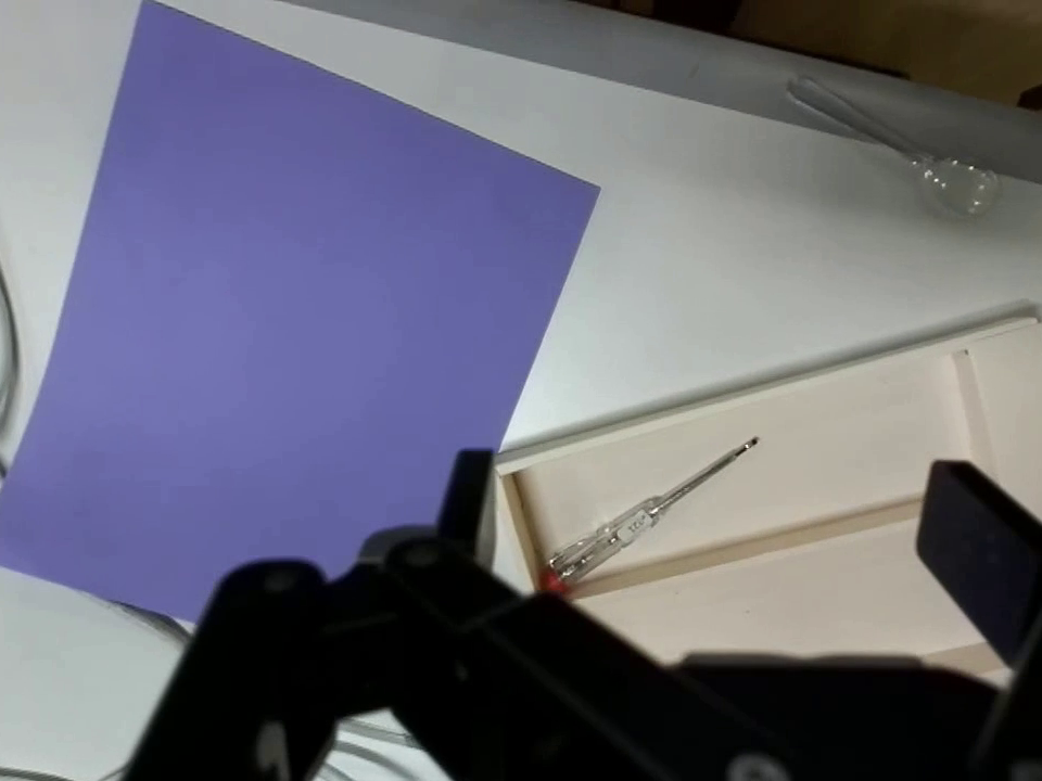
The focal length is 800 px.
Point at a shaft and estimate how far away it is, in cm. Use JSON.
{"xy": [709, 472], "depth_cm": 43.9}
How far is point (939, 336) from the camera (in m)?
0.420
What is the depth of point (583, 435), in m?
0.440
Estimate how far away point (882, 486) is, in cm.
43.5
